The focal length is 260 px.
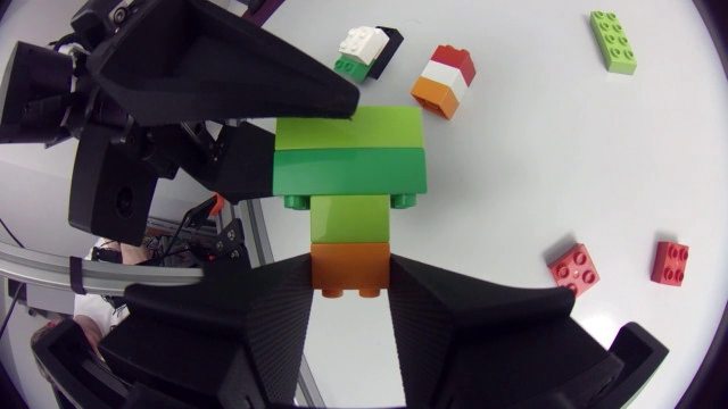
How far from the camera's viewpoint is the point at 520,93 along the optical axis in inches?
7.02

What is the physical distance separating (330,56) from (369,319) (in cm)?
33.3

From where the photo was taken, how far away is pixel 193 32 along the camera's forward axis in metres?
0.068

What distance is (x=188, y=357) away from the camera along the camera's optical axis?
2.9cm

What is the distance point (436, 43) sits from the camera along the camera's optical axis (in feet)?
0.767

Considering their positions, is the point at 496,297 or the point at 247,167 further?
the point at 247,167

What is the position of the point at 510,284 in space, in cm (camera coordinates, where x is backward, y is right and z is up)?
(-16.3, 12.0, -7.2)

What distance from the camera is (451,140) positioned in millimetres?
213

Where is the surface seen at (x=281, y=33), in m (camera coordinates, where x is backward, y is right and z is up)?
(-0.437, -0.146, 0.318)

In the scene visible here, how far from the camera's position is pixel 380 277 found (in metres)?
0.099

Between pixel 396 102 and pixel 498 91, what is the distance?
0.343ft

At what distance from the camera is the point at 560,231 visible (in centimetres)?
14.7

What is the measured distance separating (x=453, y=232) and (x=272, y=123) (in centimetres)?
30.8

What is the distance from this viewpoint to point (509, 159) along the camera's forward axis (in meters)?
0.181

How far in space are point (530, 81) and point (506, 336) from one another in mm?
224

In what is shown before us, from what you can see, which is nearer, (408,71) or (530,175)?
(530,175)

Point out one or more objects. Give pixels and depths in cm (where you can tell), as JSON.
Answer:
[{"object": "orange brick", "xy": [349, 259], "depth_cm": 9.9}, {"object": "red brick", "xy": [575, 268]}]

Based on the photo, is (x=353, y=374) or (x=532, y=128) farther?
(x=353, y=374)
